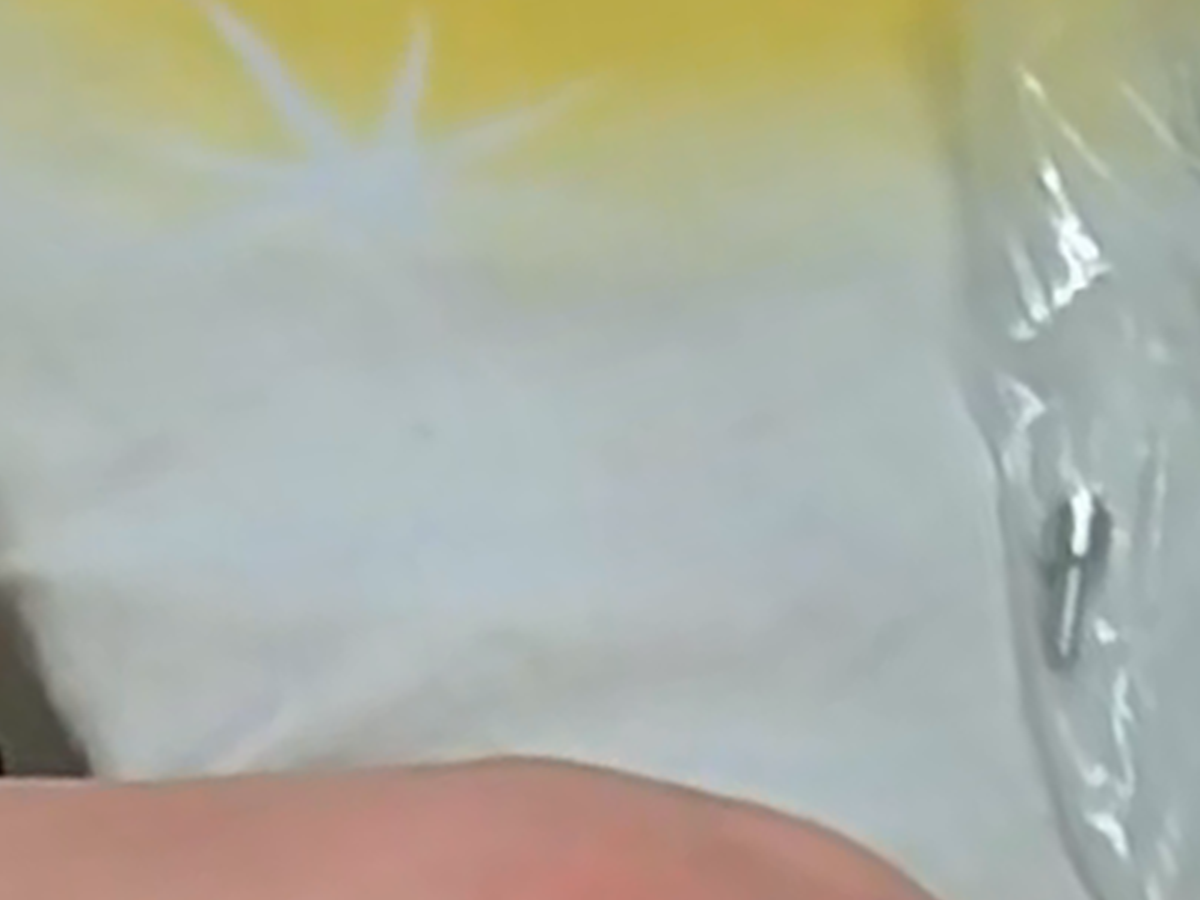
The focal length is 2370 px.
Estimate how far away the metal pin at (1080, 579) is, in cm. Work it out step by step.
Endpoints: (1093, 489), (1050, 667)
Physical size ~ 2.2 cm
Apparent size = sqrt((1093 - 1050)**2 + (667 - 489)**2) = 183 px
Distance from the camera = focal length * physical size / apparent size = 2370 * 2.2 / 183 = 28.5 cm
